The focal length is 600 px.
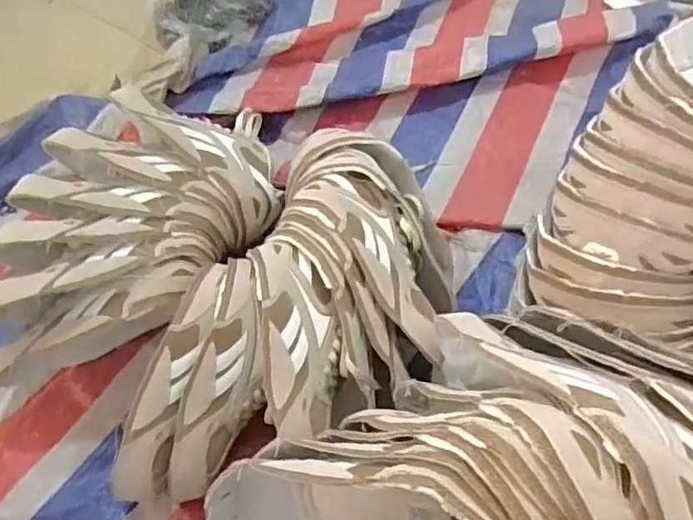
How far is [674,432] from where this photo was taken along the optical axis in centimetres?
40.0

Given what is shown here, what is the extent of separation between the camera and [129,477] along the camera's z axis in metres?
0.566

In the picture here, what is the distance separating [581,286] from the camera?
0.603 meters

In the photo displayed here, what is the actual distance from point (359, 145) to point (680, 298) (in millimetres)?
370

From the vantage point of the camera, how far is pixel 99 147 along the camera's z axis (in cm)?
65.8

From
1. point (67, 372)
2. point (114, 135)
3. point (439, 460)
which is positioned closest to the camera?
point (439, 460)

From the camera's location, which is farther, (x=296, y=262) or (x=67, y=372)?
(x=67, y=372)

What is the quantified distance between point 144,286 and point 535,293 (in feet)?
1.334

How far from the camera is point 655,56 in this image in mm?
616

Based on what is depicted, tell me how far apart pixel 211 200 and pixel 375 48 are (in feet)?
1.539

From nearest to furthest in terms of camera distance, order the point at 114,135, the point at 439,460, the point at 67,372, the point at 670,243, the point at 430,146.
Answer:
1. the point at 439,460
2. the point at 670,243
3. the point at 67,372
4. the point at 114,135
5. the point at 430,146

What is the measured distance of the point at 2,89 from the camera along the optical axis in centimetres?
110.8

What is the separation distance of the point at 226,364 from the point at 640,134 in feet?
1.496

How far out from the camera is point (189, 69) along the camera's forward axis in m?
0.836

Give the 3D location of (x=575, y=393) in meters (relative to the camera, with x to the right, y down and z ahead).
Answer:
(0.156, 0.091, 0.425)

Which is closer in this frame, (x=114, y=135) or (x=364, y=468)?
(x=364, y=468)

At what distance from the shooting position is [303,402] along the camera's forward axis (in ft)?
1.913

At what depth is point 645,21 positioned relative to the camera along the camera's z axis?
96.6 centimetres

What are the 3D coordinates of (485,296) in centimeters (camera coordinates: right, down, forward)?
(17.4, 4.6, 77.4)

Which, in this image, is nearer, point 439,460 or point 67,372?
point 439,460

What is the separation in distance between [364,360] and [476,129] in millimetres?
451

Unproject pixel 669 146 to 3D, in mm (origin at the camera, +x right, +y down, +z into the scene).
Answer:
(296, -105, 573)

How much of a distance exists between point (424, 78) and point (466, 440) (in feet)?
2.066
